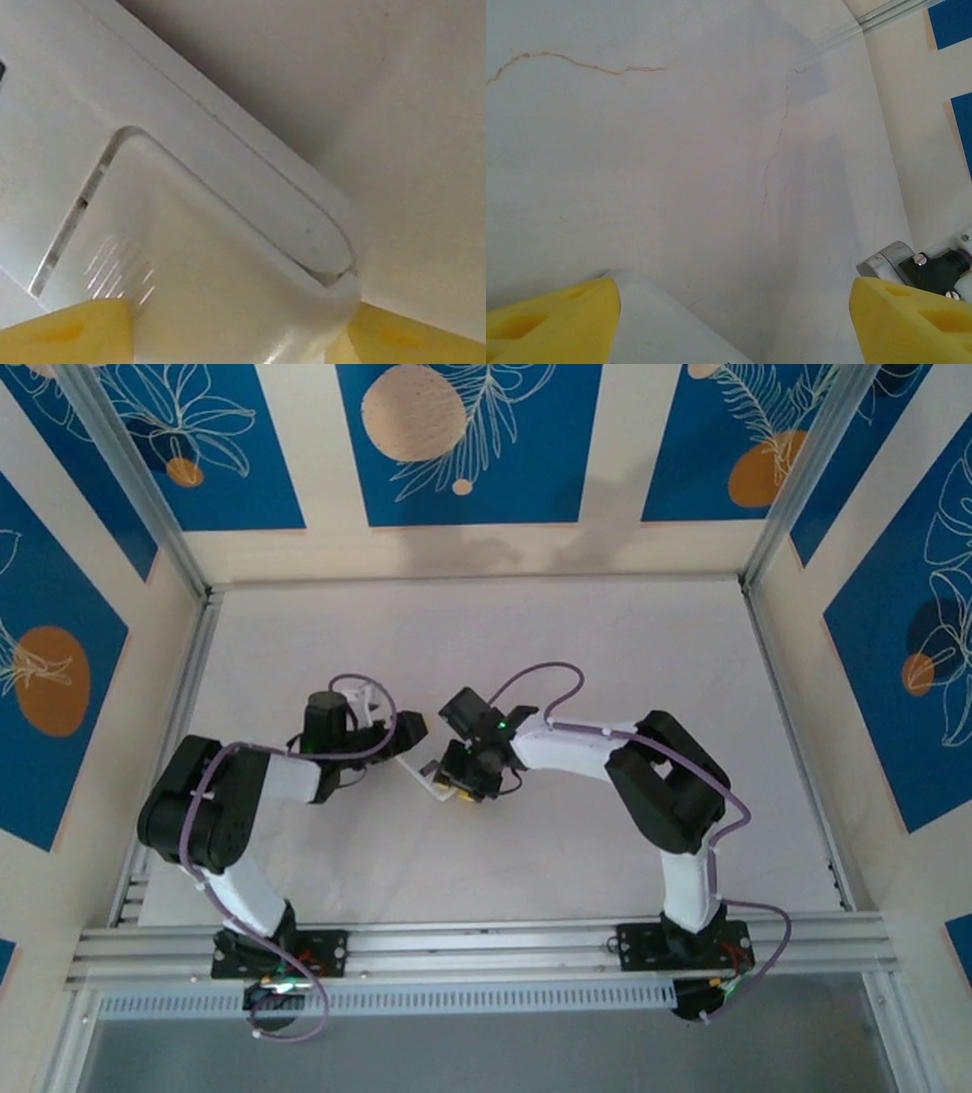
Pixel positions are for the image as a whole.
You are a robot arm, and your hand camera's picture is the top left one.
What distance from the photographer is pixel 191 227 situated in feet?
0.27

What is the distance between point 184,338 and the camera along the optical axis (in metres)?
0.09

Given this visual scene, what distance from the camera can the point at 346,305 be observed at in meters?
0.08

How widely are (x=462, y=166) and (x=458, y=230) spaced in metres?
0.01

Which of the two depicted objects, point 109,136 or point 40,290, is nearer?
point 109,136

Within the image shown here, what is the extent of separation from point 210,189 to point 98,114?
17mm

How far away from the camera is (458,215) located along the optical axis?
0.283ft

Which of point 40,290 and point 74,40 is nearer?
point 74,40

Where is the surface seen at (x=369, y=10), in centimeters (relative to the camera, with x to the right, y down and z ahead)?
(1.5, -2.0, 7.5)

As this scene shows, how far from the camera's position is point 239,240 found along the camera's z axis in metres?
0.08

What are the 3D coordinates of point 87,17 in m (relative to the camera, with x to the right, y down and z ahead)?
(-0.020, -0.021, 0.081)

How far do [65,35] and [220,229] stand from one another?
1.21 inches

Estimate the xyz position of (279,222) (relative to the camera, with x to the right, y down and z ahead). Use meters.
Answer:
(0.004, 0.005, 0.079)

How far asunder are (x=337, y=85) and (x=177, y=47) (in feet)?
0.08

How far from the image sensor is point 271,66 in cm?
8.6

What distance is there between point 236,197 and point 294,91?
1.7 cm

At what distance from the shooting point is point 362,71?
0.08 metres

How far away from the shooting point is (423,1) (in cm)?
7.2

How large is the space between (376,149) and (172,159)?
27mm

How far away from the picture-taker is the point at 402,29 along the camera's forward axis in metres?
0.07
